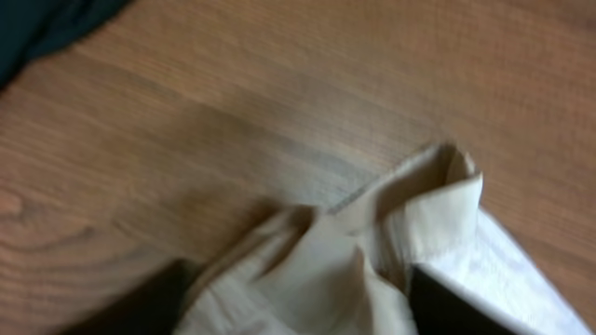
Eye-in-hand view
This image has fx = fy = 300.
[request] A puck slides from the black garment at <42, 23> horizontally toward the left border of the image. Will it go over the image's central vertical line?
[reply] no
[request] Which side edge of the image, left or right, would the black garment at <42, 23> reach if pushed sideways along the longest route out?
[reply] right
